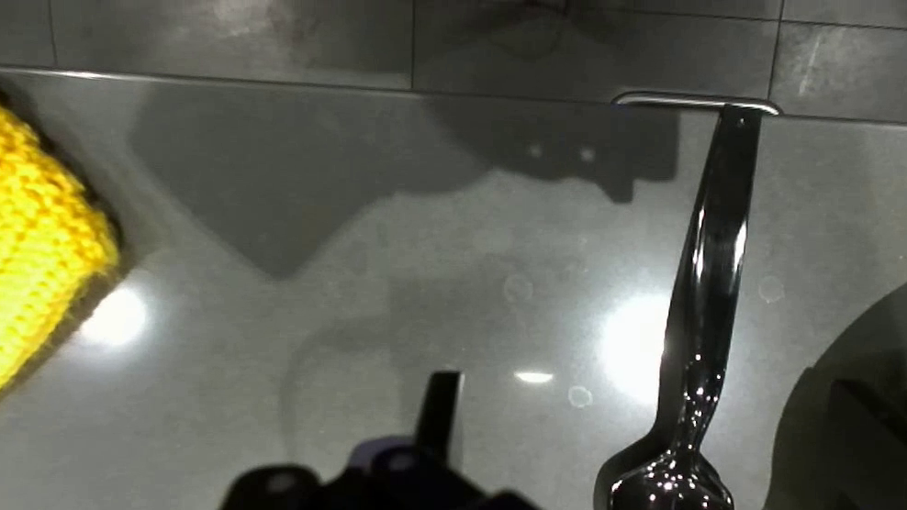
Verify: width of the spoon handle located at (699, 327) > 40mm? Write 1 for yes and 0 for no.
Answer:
0
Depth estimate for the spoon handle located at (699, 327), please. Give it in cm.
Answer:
29.6cm
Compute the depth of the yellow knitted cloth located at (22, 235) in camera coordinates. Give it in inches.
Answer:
10.6in
